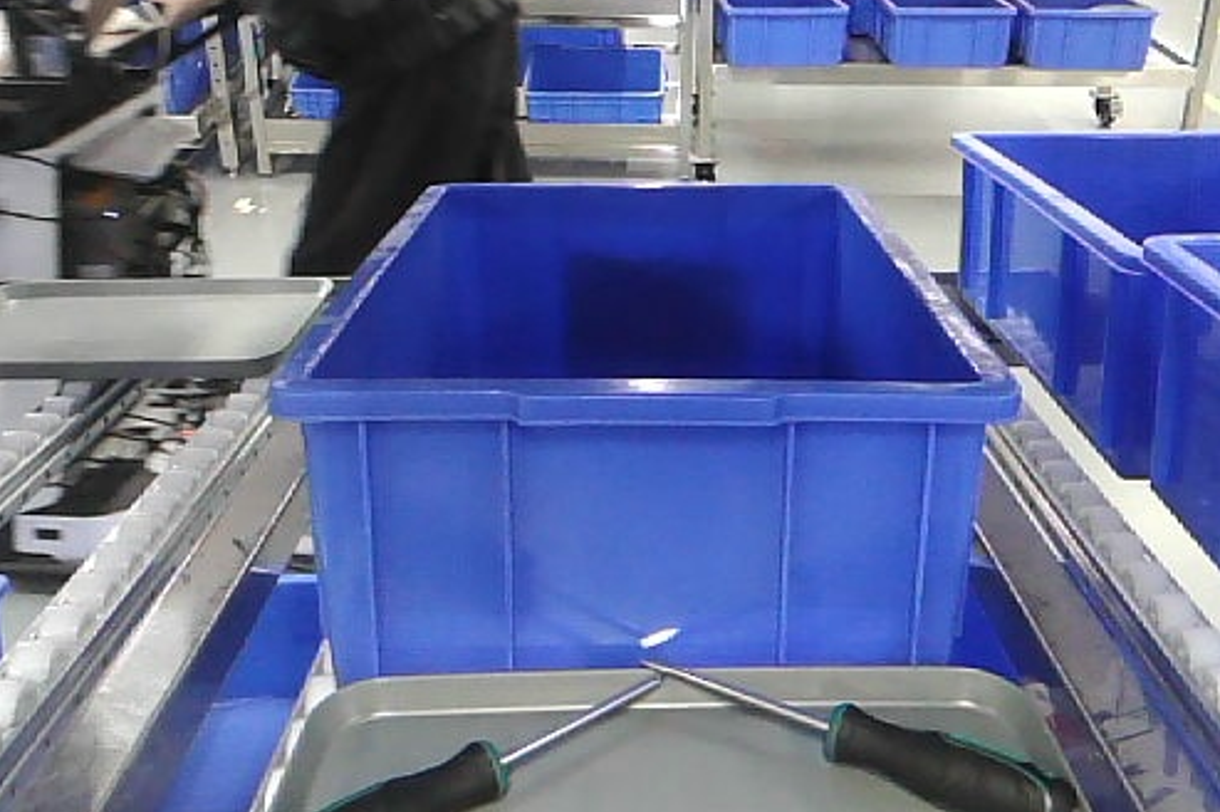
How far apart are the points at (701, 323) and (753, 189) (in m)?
0.121
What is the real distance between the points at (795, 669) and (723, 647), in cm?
3.8
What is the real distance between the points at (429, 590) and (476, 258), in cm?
45.3
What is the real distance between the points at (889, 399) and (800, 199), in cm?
46.2
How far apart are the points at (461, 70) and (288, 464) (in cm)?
97.5
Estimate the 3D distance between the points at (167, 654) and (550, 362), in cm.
47.2
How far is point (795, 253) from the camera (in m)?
1.018
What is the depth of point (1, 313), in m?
1.216
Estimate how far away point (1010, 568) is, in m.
0.708
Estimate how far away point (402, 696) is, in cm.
60.6
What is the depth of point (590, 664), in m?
0.616
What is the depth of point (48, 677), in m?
0.655
